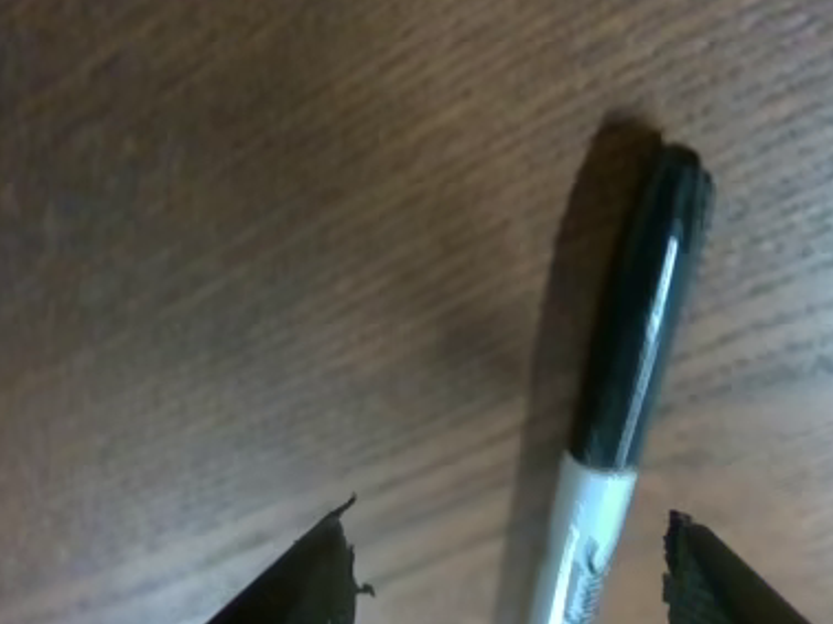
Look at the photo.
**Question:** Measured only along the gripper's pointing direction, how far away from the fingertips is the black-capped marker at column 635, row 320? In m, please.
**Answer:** 0.029 m

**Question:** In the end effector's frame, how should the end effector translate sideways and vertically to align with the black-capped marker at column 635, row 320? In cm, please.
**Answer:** Right by 1.9 cm, up by 2.1 cm

